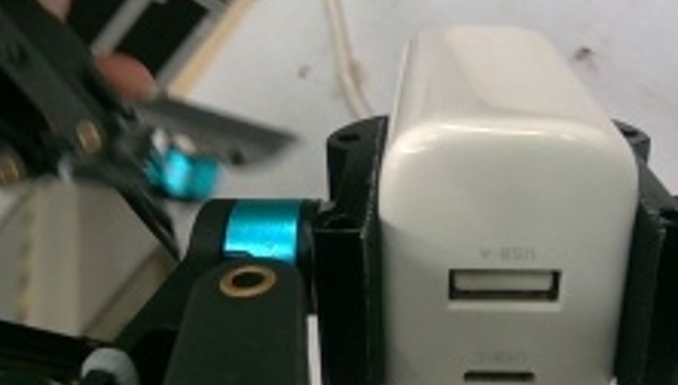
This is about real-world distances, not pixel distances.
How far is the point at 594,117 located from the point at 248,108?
1.331ft

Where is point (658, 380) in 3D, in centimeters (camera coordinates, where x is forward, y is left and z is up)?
(8.1, -4.0, -2.3)

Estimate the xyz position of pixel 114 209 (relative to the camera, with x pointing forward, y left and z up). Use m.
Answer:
(2.533, 0.807, -0.054)

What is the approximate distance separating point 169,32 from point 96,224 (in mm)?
874

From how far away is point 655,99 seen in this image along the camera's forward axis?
0.241 meters

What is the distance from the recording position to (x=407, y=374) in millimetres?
89

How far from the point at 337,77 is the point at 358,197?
327 millimetres

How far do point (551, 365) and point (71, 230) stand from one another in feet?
9.424

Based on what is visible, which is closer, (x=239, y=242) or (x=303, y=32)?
(x=239, y=242)

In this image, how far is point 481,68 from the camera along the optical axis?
0.092m

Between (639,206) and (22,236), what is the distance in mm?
3181

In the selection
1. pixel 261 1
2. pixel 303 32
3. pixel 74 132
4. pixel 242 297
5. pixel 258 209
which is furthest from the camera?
pixel 261 1

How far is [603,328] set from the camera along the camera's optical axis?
8.3 centimetres

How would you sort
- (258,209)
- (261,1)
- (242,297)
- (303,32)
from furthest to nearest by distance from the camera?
1. (261,1)
2. (303,32)
3. (258,209)
4. (242,297)

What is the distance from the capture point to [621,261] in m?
0.079

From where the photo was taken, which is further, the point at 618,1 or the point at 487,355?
the point at 618,1

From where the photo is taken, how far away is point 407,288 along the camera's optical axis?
0.274ft

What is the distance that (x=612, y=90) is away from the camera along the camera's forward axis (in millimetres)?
257

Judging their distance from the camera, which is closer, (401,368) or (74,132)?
(401,368)

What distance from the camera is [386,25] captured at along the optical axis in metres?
0.387

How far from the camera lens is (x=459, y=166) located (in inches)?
2.99

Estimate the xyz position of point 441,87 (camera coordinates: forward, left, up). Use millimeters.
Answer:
(87, -14, 14)

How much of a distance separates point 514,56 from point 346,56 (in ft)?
1.005
